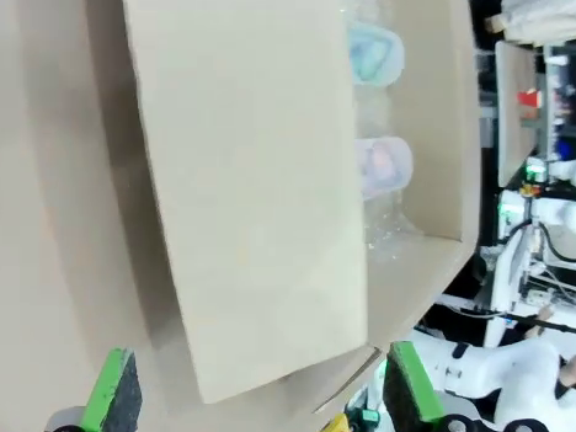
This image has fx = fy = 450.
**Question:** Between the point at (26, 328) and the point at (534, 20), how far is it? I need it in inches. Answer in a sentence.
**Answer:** The estimated distance from the point at (26, 328) to the point at (534, 20) is 77.8 inches.

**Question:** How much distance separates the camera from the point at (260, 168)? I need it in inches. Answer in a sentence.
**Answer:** The range from the camera to the point at (260, 168) is 9.9 inches.

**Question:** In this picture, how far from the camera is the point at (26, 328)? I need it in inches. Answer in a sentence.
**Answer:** The point at (26, 328) has a depth from the camera of 8.4 inches.

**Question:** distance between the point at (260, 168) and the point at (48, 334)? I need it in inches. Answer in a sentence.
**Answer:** The distance separating the point at (260, 168) and the point at (48, 334) is roughly 6.2 inches.

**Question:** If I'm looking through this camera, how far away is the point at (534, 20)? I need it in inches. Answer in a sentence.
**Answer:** The point at (534, 20) is at a depth of 60.5 inches.

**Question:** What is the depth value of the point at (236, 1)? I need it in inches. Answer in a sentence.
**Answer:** The point at (236, 1) lies at roughly 8.8 inches from the camera.

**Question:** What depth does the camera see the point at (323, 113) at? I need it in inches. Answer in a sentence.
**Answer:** The scene depth at the point at (323, 113) is 10.4 inches.

